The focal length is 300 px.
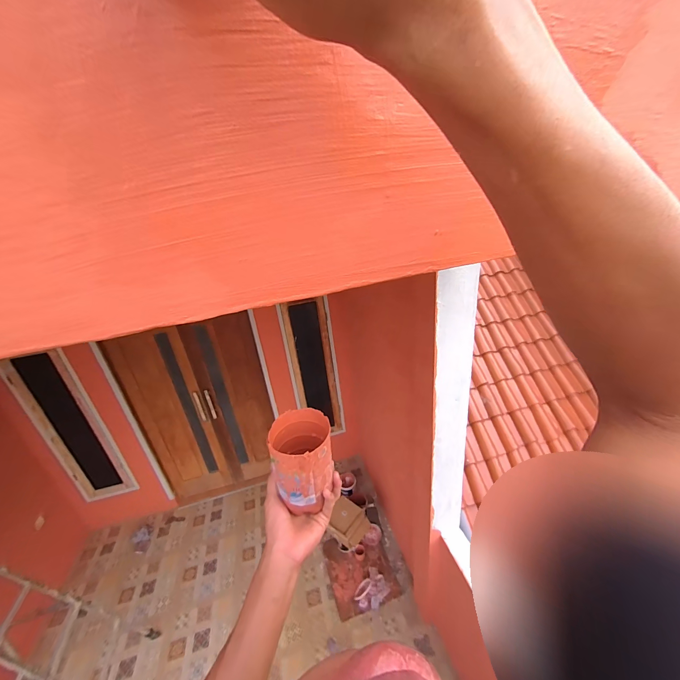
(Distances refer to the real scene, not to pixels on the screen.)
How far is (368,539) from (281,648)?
0.879m

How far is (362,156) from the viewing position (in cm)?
22.5

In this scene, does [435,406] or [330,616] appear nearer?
[435,406]

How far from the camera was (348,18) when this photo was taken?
0.100m

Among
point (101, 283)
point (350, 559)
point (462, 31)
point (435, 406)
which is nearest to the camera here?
point (462, 31)

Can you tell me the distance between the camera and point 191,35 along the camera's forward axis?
0.175 meters

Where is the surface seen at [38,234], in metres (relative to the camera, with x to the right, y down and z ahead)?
(-0.200, -0.070, 0.200)

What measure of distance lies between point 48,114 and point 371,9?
193mm

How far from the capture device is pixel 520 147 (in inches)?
4.57

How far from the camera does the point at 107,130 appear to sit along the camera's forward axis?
0.603 feet

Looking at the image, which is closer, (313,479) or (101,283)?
(101,283)

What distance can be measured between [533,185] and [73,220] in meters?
0.268

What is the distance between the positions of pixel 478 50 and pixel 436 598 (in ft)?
7.536

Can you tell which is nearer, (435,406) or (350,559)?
(435,406)

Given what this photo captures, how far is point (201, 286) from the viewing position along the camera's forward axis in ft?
0.775

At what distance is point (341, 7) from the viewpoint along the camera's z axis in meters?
0.097

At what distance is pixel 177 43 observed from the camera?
0.175 metres

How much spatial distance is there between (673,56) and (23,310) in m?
0.550

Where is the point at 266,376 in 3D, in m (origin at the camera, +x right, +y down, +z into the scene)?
(-0.693, 0.350, 2.869)

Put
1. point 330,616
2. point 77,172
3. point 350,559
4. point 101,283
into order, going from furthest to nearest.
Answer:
point 350,559, point 330,616, point 101,283, point 77,172

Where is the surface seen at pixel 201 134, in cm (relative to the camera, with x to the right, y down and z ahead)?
(-9.0, -13.4, 19.7)

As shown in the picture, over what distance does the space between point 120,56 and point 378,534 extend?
295.2 cm

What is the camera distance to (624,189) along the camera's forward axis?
0.120 meters
